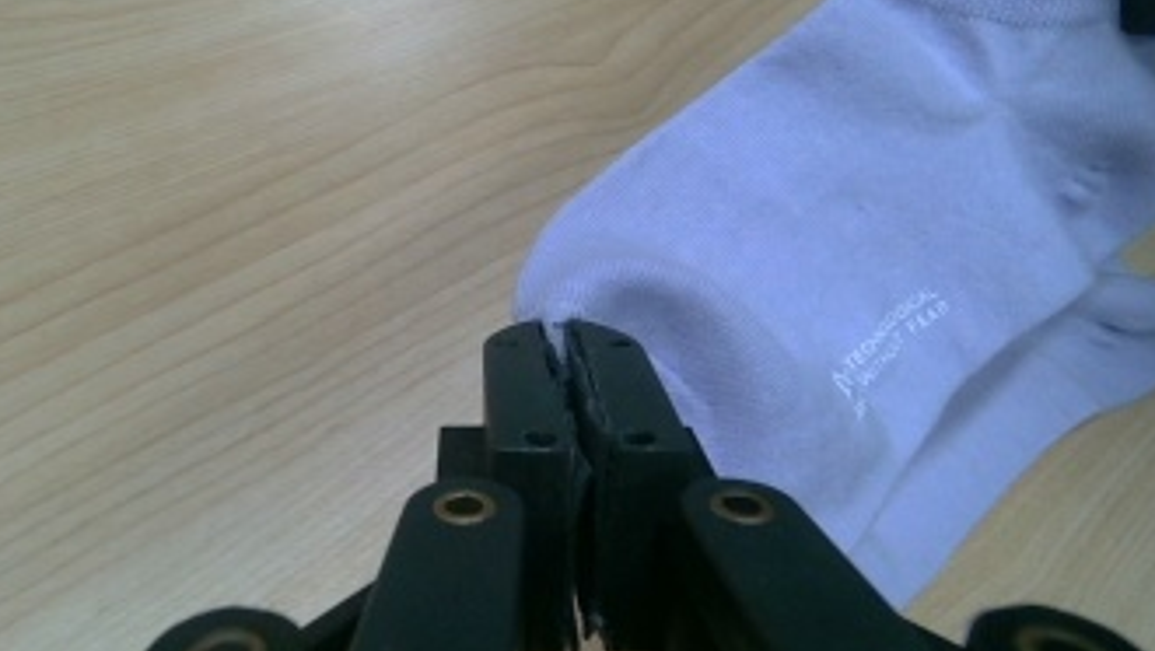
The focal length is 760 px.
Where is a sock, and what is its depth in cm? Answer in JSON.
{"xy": [880, 201], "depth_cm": 14.5}
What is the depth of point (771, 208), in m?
0.13
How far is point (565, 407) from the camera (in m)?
0.09
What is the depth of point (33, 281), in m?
0.19
